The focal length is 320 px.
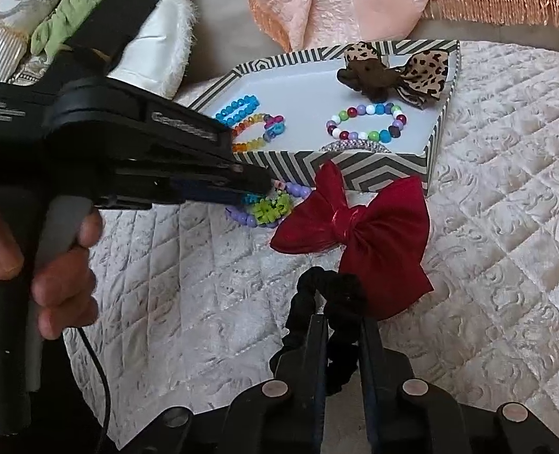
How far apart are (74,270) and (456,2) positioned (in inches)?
19.38

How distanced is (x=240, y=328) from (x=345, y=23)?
47.1cm

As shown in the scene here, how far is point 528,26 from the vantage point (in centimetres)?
27.7

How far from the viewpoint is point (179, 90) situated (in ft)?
2.177

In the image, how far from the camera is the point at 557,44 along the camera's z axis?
0.272 metres

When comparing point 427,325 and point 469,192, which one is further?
point 469,192

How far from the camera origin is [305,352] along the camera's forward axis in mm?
89

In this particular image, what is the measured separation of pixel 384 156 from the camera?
18.5 cm

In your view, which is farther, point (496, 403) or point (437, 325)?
point (437, 325)

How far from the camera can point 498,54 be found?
0.983ft

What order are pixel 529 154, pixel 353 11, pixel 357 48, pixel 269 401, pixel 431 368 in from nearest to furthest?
pixel 269 401
pixel 431 368
pixel 529 154
pixel 357 48
pixel 353 11

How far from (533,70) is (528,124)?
12.8 centimetres

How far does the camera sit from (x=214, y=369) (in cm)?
17.3

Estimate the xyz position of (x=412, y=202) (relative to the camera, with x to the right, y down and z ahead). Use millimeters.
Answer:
(65, -12, 150)

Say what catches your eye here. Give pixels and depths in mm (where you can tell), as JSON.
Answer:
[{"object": "white fluffy cushion", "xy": [159, 18], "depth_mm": 510}, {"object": "tray", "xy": [385, 170], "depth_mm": 193}, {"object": "red bow", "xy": [359, 232], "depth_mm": 169}, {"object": "black scrunchie band", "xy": [327, 290]}]

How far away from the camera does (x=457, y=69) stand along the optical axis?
294mm

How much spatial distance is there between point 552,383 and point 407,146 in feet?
0.648

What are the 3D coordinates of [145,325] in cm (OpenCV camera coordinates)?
(-10.4, 7.1, 22.2)
